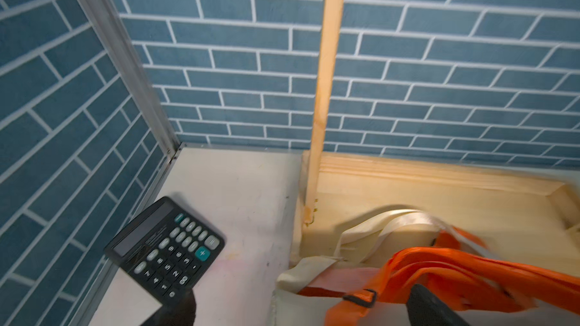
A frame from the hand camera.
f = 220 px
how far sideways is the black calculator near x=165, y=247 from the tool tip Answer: 220 millimeters to the left
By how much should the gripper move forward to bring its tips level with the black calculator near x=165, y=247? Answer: about 195 millimeters
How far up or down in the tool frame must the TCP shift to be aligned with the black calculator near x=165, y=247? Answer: 181 millimeters down
